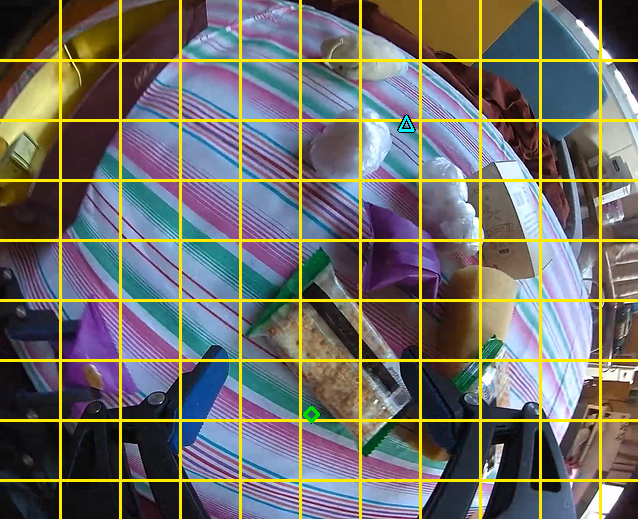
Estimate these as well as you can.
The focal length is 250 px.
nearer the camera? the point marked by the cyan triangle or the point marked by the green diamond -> The point marked by the green diamond
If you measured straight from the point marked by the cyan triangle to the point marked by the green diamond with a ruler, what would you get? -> 253 mm
